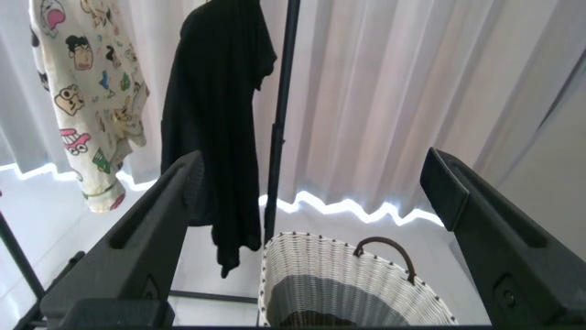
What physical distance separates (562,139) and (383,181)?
0.68 meters

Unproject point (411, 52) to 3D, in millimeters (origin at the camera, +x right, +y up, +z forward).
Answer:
(456, 421, 1113)

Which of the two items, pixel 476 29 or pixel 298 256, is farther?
pixel 476 29

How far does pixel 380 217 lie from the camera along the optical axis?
1.53 m

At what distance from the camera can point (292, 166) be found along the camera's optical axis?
1.41 metres

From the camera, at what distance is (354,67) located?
3.775 ft

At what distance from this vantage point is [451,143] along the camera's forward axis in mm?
1334

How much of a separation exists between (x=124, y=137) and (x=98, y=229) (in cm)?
83.9

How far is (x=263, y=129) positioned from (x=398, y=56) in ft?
2.02

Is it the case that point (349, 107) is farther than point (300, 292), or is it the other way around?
point (349, 107)

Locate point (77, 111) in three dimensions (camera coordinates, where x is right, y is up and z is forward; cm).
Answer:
(-33.3, 8.3, 45.7)

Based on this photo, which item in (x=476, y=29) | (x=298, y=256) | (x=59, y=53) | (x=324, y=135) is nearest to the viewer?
(x=59, y=53)

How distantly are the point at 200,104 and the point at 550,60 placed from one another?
1.30 metres

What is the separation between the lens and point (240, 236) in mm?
710

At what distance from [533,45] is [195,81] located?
121.8cm

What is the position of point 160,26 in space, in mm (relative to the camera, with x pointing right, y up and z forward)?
(-493, 523, 1114)

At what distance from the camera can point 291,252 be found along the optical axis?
0.79 meters

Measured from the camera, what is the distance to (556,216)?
3.300 feet

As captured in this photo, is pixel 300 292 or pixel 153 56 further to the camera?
pixel 153 56

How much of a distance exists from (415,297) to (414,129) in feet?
2.70

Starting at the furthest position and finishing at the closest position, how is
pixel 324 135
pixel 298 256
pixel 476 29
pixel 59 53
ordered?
1. pixel 324 135
2. pixel 476 29
3. pixel 298 256
4. pixel 59 53

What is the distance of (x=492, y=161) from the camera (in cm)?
135.4

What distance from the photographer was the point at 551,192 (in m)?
1.04
